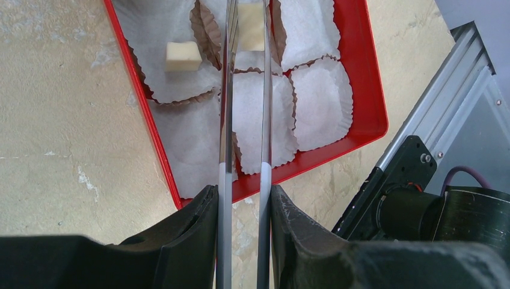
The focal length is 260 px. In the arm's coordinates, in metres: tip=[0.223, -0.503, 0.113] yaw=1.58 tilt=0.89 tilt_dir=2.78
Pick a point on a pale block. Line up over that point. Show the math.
Pale block: pixel (251, 33)
Going straight down, the gripper lands at: (210, 174)
Error right in the image: about 0.009 m
Error up in the image: about 0.096 m
Image right, in the arm's axes = (cos(yaw), sin(yaw)) = (cos(1.58), sin(1.58)) = (-0.009, 1.000)
Image up, in the arm's axes = (-sin(yaw), cos(yaw)) = (-1.000, -0.009)
Move = error right * image right + error up * image up = 0.009 * (-0.009, 1.000) + 0.096 * (-1.000, -0.009) = (-0.096, 0.008) m
Goal = tip + move = (0.223, -0.503) + (-0.096, 0.008) = (0.127, -0.495) m
Distance to move = sqrt((-0.096)^2 + 0.008^2) = 0.096 m
Already lined up (within 0.02 m)? 0.096 >= 0.02, so no
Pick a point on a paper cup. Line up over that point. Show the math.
Paper cup: pixel (319, 96)
Going straight down, the gripper lands at: (210, 174)
Error right in the image: about 0.115 m
Error up in the image: about 0.075 m
Image right, in the arm's axes = (cos(yaw), sin(yaw)) = (cos(1.58), sin(1.58)) = (-0.009, 1.000)
Image up, in the arm's axes = (-sin(yaw), cos(yaw)) = (-1.000, -0.009)
Move = error right * image right + error up * image up = 0.115 * (-0.009, 1.000) + 0.075 * (-1.000, -0.009) = (-0.076, 0.114) m
Goal = tip + move = (0.223, -0.503) + (-0.076, 0.114) = (0.147, -0.389) m
Distance to move = sqrt((-0.076)^2 + 0.114^2) = 0.137 m
Already lined up (within 0.02 m)? 0.137 >= 0.02, so no
